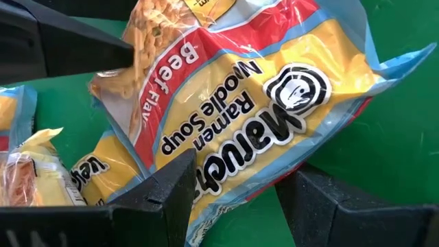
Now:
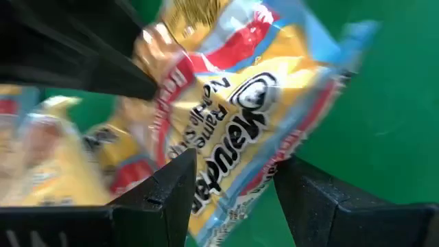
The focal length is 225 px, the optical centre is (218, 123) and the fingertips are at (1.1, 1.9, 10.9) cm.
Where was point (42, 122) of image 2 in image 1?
[19, 161]
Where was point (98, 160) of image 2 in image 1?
[85, 198]
